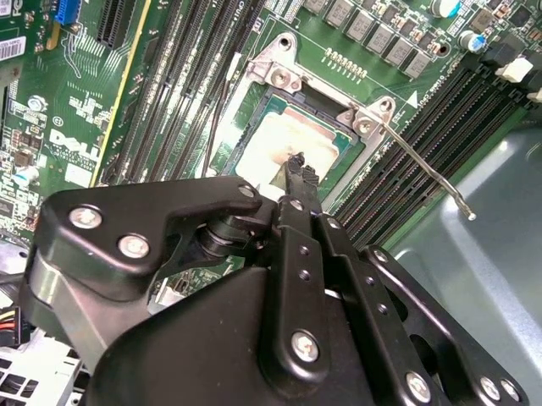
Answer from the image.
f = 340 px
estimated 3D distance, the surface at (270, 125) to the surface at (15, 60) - 0.10 metres.
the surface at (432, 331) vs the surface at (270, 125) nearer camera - The surface at (432, 331).
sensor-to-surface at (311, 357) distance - 0.06 metres.
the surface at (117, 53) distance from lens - 0.15 metres.
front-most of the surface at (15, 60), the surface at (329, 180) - The surface at (15, 60).
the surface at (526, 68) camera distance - 0.13 metres.
